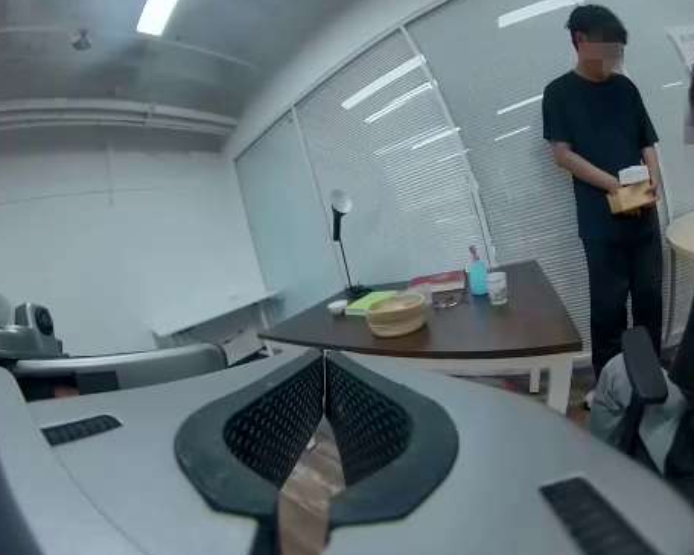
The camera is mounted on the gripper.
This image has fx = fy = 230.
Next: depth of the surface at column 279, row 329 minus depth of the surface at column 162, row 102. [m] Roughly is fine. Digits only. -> -0.5
